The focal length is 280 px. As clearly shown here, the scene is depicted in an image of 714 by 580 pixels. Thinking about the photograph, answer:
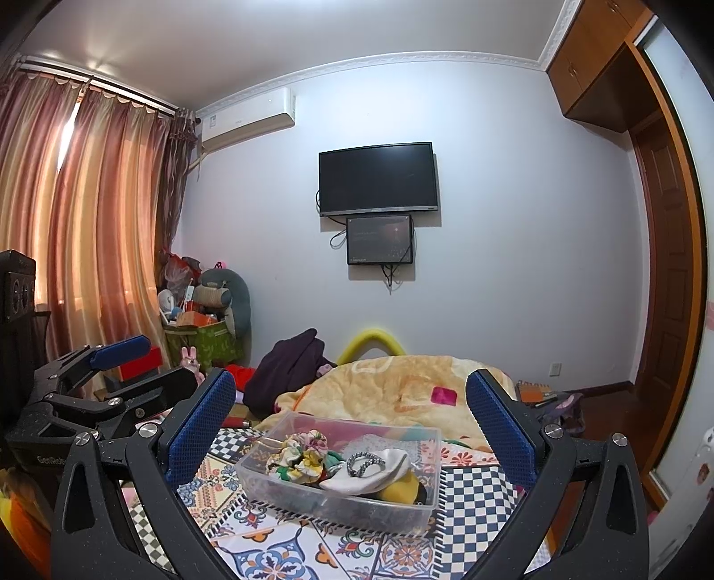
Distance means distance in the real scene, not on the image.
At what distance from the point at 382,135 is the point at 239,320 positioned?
157.1 centimetres

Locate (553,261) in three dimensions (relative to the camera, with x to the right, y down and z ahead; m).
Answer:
(1.284, -0.219, 1.383)

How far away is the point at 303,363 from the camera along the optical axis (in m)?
1.064

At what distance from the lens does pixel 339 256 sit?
1745 mm

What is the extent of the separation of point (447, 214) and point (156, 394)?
1.675 m

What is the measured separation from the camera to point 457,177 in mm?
1491

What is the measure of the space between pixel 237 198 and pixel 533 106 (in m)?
2.302

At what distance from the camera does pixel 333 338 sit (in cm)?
182.0

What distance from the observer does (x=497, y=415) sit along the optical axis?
0.087 meters

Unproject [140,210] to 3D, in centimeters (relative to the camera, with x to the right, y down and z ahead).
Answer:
(-151.2, -61.9, 151.5)

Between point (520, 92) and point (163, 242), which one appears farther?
point (163, 242)

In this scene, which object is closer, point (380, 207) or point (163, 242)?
point (380, 207)

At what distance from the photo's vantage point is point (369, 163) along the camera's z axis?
61.10 inches

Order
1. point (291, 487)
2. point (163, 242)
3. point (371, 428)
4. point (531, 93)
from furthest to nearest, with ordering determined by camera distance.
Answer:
1. point (163, 242)
2. point (531, 93)
3. point (371, 428)
4. point (291, 487)

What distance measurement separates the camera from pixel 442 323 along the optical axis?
1.625 m

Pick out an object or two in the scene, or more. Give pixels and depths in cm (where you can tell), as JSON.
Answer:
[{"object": "beige blanket", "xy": [402, 384], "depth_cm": 88.4}, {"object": "beaded band", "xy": [364, 462]}, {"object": "clear plastic box", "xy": [268, 486]}, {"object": "patterned cloth", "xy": [277, 549]}]

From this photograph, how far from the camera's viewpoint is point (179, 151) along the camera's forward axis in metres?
1.785

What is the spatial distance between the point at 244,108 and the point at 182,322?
1639 millimetres
